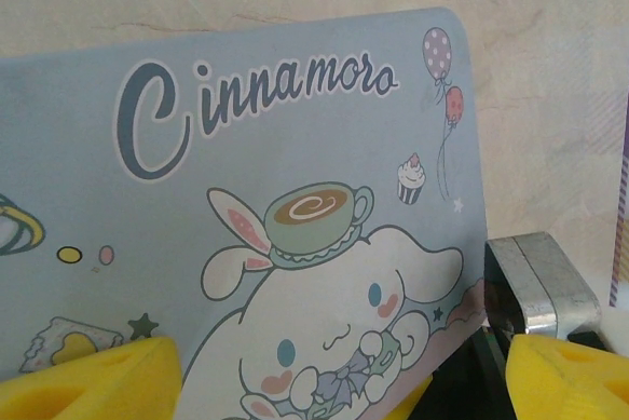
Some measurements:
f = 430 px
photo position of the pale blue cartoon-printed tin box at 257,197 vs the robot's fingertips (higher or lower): higher
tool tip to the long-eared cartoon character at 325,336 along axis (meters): 0.02
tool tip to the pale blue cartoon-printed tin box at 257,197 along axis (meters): 0.02
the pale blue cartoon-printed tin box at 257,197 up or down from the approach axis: up
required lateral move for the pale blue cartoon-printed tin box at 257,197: left
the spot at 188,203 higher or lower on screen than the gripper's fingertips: higher
